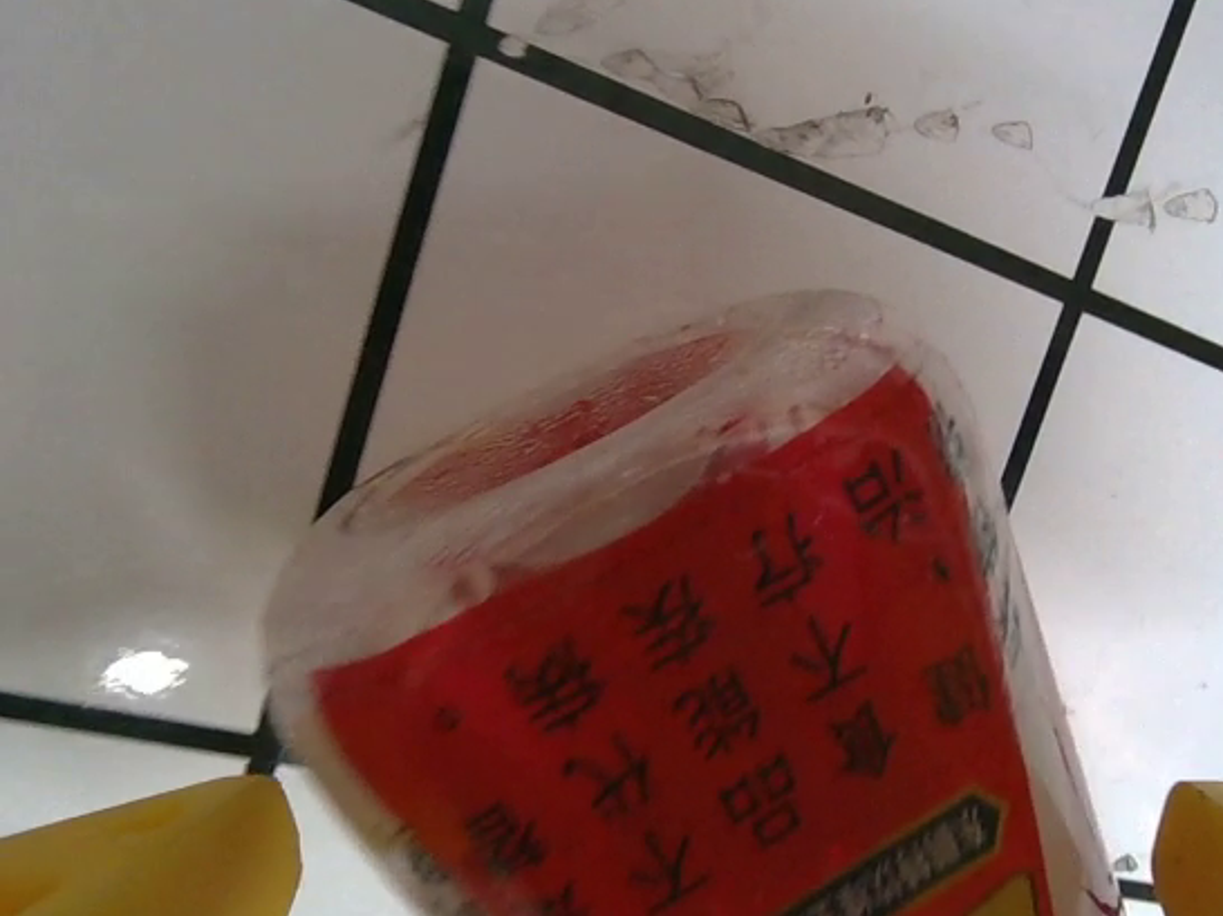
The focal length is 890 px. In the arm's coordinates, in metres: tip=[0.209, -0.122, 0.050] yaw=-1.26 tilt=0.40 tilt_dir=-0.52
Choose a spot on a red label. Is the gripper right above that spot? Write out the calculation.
Red label: at (720, 735)
Spot straight below the gripper: (725, 822)
Error right in the image ~ -0.008 m
Error up in the image ~ 0.021 m
Image right, in the arm's axes = (cos(yaw), sin(yaw)) = (cos(-1.26), sin(-1.26)) = (0.306, -0.952)
Image up, in the arm's axes = (-sin(yaw), cos(yaw)) = (0.952, 0.306)
Move = error right * image right + error up * image up = -0.008 * (0.306, -0.952) + 0.021 * (0.952, 0.306) = (0.018, 0.014) m
Goal = tip + move = (0.209, -0.122) + (0.018, 0.014) = (0.227, -0.108) m
Distance to move = sqrt(0.018**2 + 0.014**2) = 0.023 m
Lined up (within 0.02 m)? 0.023 >= 0.02, so no
